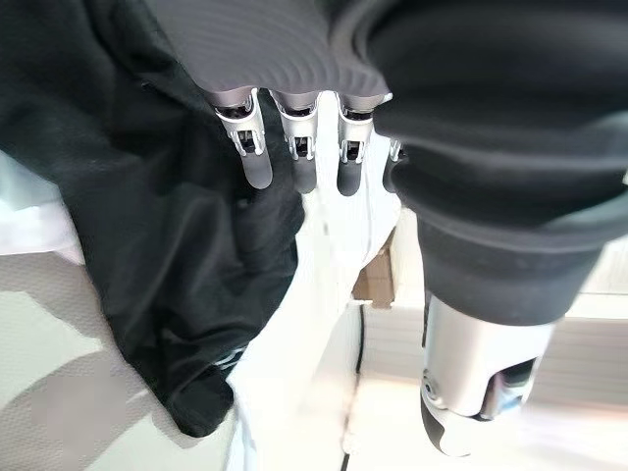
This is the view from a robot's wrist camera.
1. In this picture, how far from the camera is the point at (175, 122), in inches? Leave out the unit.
7.1
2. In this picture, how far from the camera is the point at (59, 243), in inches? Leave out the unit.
6.9
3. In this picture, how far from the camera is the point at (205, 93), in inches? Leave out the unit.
3.8
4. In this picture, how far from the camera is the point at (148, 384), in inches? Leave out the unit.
9.9
